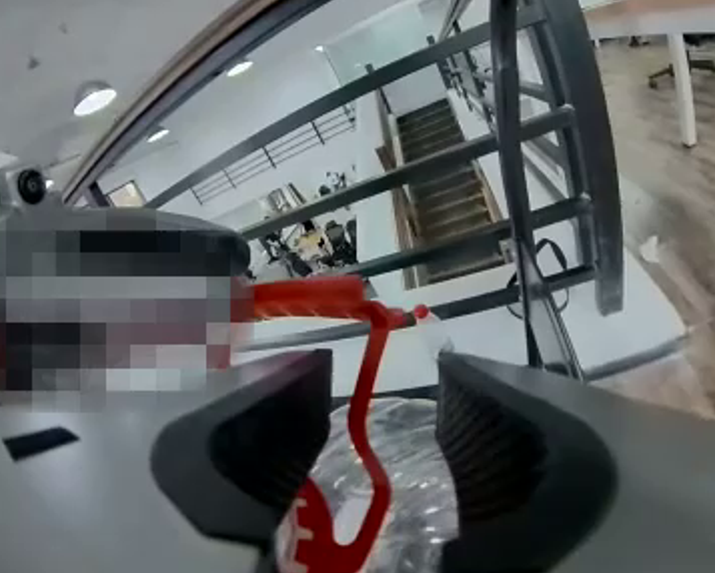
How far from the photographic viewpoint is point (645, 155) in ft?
3.492

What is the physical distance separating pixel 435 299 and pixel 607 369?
1.896ft

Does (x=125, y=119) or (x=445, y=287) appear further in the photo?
(x=445, y=287)

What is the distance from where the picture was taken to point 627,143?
125.1 cm

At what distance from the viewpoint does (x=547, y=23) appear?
0.968 feet

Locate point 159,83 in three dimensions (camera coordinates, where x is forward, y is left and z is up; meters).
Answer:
(0.480, 0.430, 0.398)

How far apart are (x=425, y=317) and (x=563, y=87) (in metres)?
0.524

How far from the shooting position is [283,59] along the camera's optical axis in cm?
550.7

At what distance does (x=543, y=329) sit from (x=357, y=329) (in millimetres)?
571

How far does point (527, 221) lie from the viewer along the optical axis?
322 millimetres

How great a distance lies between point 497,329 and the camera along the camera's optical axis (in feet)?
2.426

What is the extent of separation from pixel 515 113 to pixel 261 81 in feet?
25.292

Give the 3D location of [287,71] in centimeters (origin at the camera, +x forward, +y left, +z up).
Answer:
(573.1, 170.6, 483.4)

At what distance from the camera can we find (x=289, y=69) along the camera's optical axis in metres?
5.703

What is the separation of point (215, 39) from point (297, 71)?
23.032ft

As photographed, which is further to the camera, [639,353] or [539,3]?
[639,353]

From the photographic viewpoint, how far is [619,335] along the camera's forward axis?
0.593 meters

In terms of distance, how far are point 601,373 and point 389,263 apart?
1.844ft

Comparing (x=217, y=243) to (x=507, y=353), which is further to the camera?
(x=507, y=353)

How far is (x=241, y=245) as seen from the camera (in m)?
0.161

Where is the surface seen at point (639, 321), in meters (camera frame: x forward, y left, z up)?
(0.576, -0.661, -0.123)

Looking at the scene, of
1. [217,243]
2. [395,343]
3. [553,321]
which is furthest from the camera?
[395,343]

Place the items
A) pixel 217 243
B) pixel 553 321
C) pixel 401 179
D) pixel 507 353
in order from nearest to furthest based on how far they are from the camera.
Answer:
pixel 217 243, pixel 553 321, pixel 401 179, pixel 507 353
